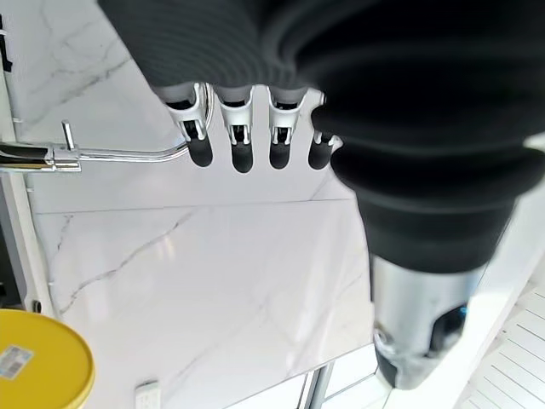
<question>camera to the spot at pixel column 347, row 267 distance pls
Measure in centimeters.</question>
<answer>about 107.4 cm</answer>
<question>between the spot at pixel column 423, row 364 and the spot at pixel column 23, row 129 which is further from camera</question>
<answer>the spot at pixel column 23, row 129</answer>
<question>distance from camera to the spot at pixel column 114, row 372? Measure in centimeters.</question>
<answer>about 71.0 cm</answer>
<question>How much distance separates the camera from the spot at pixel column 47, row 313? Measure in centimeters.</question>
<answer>about 55.1 cm</answer>
